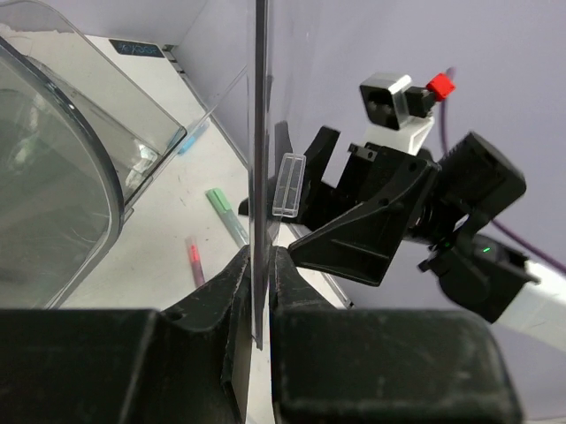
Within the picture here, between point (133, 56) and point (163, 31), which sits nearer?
point (133, 56)

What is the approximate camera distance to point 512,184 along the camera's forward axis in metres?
0.24

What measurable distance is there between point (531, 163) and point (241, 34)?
553 millimetres

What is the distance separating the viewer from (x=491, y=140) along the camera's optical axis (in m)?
0.53

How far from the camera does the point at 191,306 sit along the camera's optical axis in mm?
84

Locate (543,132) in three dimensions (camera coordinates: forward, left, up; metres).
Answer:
(0.498, -0.387, 0.120)

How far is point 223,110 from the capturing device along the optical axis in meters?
0.74

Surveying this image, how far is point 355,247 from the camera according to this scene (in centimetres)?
25.4

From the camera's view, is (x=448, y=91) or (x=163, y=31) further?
(x=163, y=31)

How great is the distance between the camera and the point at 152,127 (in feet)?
1.17

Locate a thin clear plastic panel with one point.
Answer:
(260,133)

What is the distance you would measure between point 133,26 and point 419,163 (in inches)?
23.84

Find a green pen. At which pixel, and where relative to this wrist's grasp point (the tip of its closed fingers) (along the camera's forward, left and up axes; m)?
(226, 212), offset (0.418, 0.075, 0.022)

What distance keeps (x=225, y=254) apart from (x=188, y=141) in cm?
21.2

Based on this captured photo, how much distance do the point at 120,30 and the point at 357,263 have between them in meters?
0.61

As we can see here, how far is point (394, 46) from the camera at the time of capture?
0.56 meters

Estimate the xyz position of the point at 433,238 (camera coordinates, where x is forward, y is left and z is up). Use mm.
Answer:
(316, -144, -21)

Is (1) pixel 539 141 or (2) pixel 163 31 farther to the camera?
(2) pixel 163 31

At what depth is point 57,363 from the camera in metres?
0.03
